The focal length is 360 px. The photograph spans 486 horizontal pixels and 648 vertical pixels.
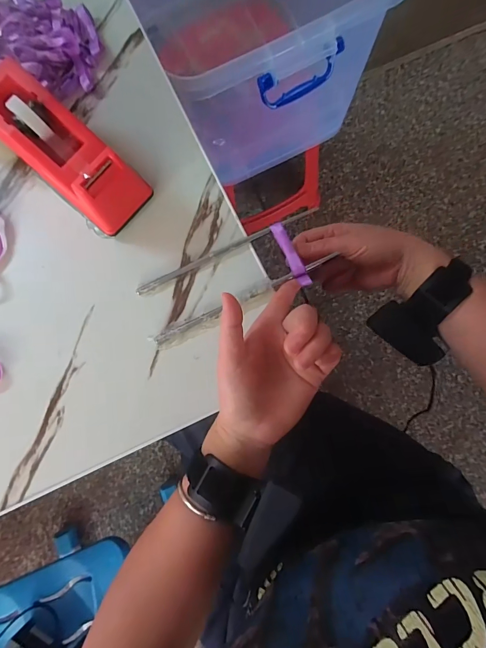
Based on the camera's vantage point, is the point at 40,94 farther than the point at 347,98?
No

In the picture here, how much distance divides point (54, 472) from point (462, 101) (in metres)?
1.348

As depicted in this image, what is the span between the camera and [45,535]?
0.972m

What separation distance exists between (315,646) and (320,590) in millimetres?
28

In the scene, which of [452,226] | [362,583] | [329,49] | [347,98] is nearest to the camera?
[362,583]

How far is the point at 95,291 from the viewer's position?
1.118 feet

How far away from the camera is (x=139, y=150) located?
0.364 meters

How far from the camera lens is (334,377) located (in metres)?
0.991

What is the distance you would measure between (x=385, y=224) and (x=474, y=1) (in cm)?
78.1

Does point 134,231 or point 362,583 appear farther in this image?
point 134,231

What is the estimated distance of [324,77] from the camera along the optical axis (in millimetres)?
455

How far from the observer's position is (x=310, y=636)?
0.686 feet

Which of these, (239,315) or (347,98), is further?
(347,98)

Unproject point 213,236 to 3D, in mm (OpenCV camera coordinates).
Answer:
(-28, -83, 342)

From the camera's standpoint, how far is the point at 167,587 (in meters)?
0.249

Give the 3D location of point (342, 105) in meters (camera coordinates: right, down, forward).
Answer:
(0.167, -0.367, 0.603)

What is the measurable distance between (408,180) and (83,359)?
105.4 centimetres

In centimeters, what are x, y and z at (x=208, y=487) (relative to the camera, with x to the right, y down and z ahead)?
(-2.6, 12.3, 27.1)

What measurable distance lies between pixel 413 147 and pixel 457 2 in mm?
541

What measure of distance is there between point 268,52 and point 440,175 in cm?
84.9

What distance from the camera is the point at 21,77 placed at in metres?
0.304

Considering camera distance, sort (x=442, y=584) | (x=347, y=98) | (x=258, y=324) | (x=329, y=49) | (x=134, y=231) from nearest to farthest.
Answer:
(x=442, y=584) < (x=258, y=324) < (x=134, y=231) < (x=329, y=49) < (x=347, y=98)

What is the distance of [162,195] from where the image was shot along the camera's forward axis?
1.160 ft
